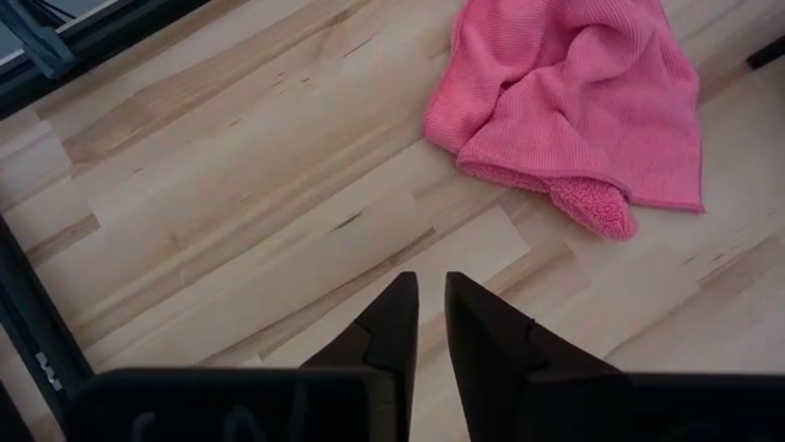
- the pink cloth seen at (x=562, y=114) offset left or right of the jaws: Right: 10.5 centimetres.
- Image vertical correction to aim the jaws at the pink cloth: Up.
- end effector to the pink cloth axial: 18.7 centimetres.
